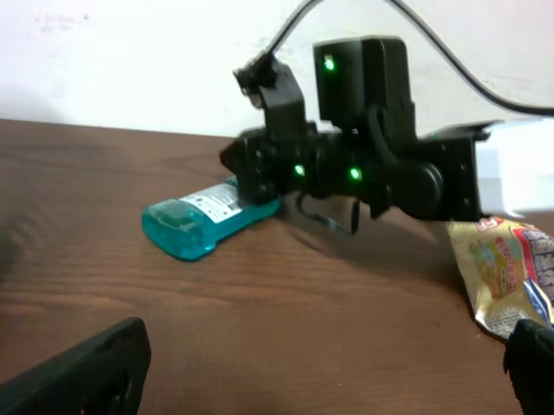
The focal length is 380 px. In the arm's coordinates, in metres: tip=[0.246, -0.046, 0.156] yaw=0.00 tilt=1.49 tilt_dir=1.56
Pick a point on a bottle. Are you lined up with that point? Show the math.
Bottle: at (188, 223)
Going straight down, the gripper lands: below the picture
Gap right in the picture: about -0.102 m
Gap up in the picture: about 0.220 m
Picture right, in the arm's axes = (cos(yaw), sin(yaw)) = (cos(0.00), sin(0.00)) = (1.000, 0.000)
Picture up, in the arm's axes = (-sin(yaw), cos(yaw)) = (0.000, 1.000)
Move = gap right * picture right + gap up * picture up = -0.102 * (1.000, 0.000) + 0.220 * (0.000, 1.000) = (-0.102, 0.220) m
New position = tip + move = (0.246, -0.046) + (-0.102, 0.220) = (0.144, 0.174) m
Distance to move = sqrt((-0.102)^2 + 0.220^2) = 0.242 m
Lined up (within 0.02 m)? 0.242 >= 0.02, so no
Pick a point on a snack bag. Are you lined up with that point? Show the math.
Snack bag: at (526, 281)
Going straight down, the gripper lands: below the picture
Gap right in the picture: about 0.207 m
Gap up in the picture: about 0.192 m
Picture right, in the arm's axes = (cos(yaw), sin(yaw)) = (cos(0.00), sin(0.00)) = (1.000, 0.000)
Picture up, in the arm's axes = (-sin(yaw), cos(yaw)) = (0.000, 1.000)
Move = gap right * picture right + gap up * picture up = 0.207 * (1.000, 0.000) + 0.192 * (0.000, 1.000) = (0.207, 0.192) m
New position = tip + move = (0.246, -0.046) + (0.207, 0.192) = (0.453, 0.146) m
Distance to move = sqrt(0.207^2 + 0.192^2) = 0.282 m
Lined up (within 0.02 m)? 0.282 >= 0.02, so no
